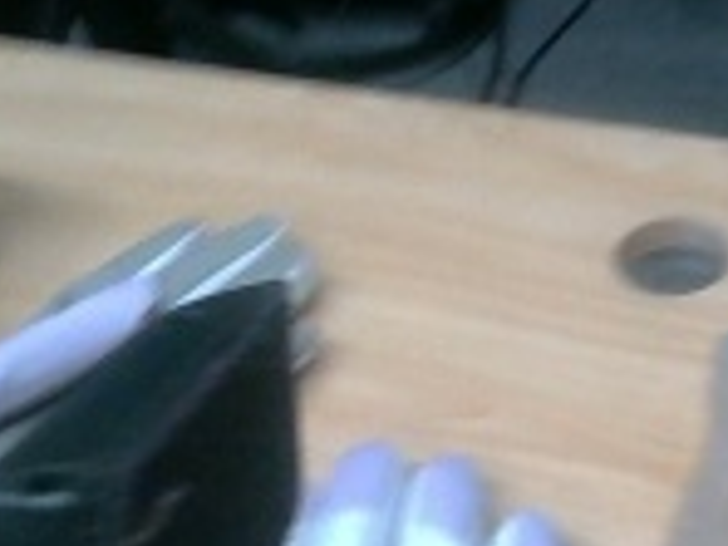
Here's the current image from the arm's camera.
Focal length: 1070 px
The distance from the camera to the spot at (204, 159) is 568 mm.
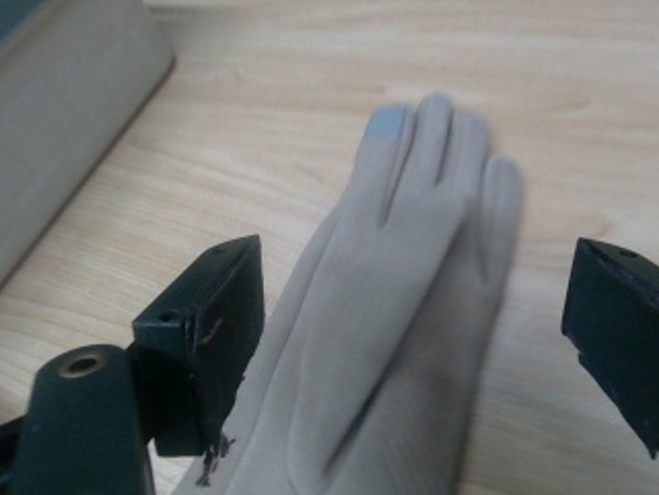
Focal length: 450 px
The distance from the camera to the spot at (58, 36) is 232 mm.
